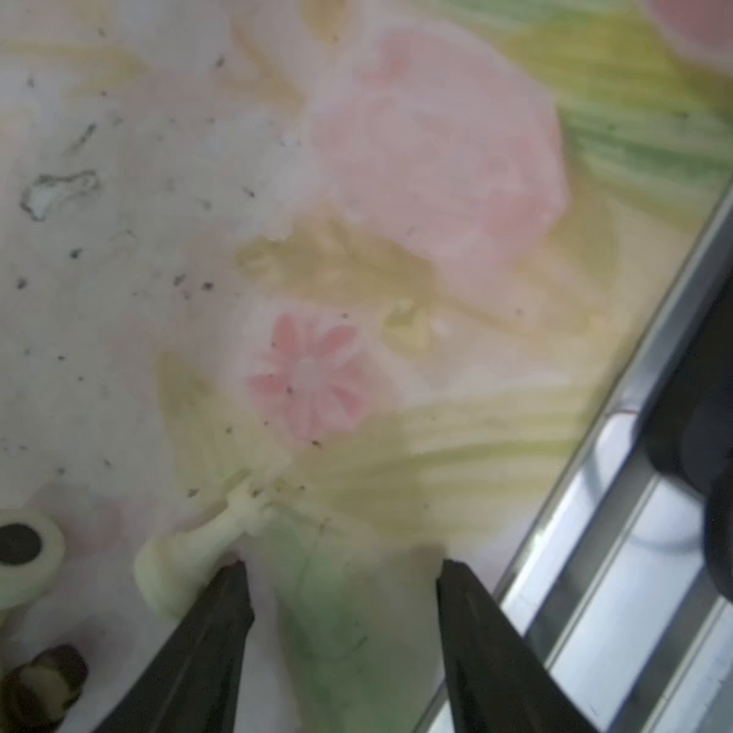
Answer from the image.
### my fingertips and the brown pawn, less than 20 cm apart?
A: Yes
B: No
A

